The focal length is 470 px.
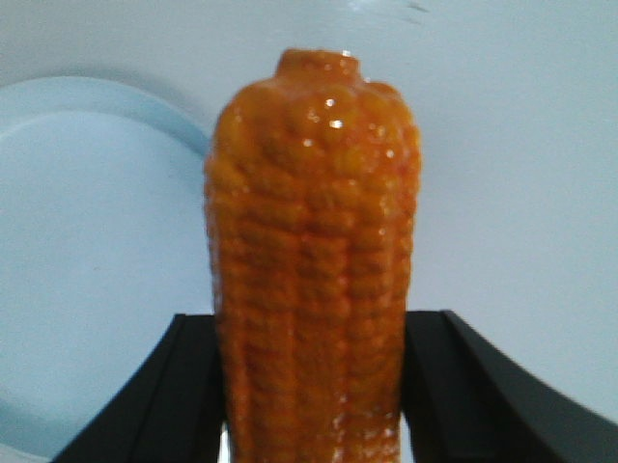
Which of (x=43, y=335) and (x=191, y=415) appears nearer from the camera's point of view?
(x=191, y=415)

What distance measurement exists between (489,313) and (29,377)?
235mm

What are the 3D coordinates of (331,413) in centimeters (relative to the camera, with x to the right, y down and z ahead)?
(0.5, 3.6, 9.0)

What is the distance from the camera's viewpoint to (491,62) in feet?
0.83

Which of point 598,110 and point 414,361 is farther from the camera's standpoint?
point 598,110

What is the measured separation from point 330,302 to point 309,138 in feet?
0.10

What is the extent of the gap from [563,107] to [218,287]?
237mm

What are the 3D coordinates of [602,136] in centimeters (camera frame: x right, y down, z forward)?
(15.8, -4.5, 25.5)

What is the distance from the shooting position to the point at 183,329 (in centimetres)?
10.1

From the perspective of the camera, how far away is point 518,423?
72mm

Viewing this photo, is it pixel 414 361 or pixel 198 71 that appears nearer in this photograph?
pixel 414 361

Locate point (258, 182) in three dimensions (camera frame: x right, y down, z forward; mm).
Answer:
(-8, -6, 81)

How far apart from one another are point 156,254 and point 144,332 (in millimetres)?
40

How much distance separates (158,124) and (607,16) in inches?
9.70

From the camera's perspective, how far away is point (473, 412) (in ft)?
0.27

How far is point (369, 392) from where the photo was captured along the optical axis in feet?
0.30

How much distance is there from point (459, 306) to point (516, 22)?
0.15m

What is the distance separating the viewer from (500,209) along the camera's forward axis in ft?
0.83

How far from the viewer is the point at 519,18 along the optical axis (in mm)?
256

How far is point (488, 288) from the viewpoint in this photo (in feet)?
0.82

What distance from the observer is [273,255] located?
8.3 centimetres
